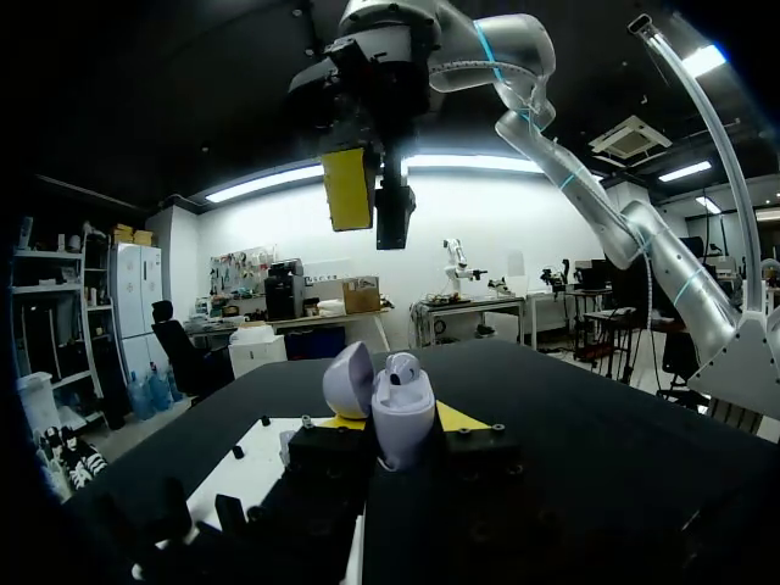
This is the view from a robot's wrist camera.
Straight-line distance, the earbud at (401,363) to the case at (401,418)? Around 27 millimeters
Grasp planning: width of the earbud? Around 14 millimeters
